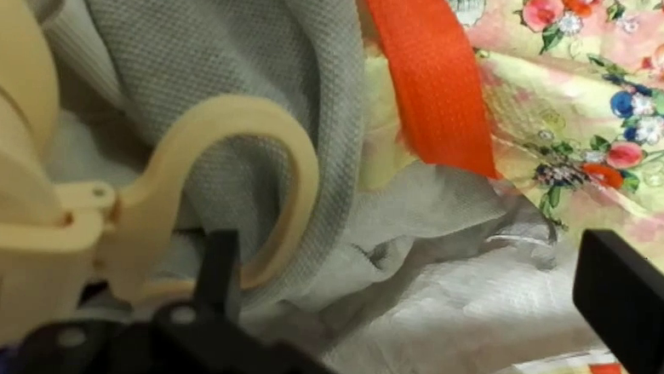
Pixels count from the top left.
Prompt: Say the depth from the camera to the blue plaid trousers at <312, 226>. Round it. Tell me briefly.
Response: This photo doesn't show any blue plaid trousers.

